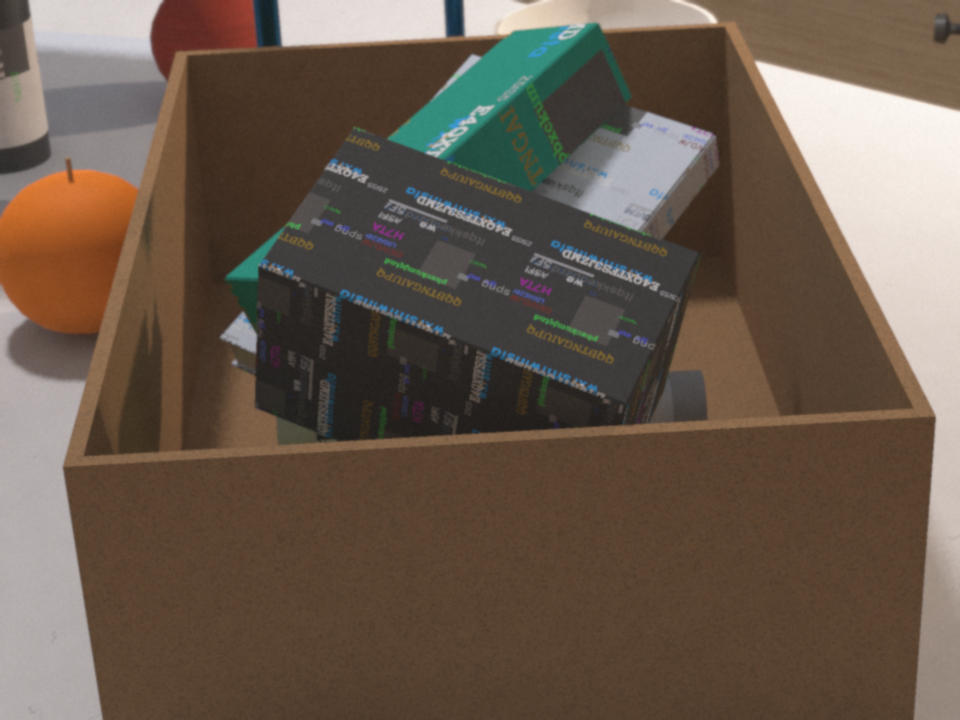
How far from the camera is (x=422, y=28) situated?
1330 mm

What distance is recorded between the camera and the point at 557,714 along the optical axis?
2.113 ft

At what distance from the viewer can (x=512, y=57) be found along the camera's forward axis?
2.661ft

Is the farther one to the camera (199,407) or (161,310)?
(199,407)

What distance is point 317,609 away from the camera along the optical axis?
621mm

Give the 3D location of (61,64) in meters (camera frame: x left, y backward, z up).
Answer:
(0.261, -1.252, 0.184)

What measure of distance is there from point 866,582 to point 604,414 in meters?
0.100

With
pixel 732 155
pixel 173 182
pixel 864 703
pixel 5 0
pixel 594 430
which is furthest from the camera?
pixel 5 0

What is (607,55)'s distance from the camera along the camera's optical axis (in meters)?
0.808

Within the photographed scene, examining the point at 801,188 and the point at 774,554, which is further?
the point at 801,188

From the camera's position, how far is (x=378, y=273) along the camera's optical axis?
2.055 ft

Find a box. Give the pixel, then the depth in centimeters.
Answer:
(459, 306), 62.1 centimeters

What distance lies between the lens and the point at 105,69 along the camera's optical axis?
1.240 m

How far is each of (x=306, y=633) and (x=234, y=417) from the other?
24.8 cm

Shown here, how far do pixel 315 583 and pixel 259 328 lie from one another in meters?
0.086

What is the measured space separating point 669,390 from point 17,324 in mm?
341

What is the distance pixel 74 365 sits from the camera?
916mm

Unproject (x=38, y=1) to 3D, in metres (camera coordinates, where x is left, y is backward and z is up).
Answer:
(0.312, -1.419, 0.253)
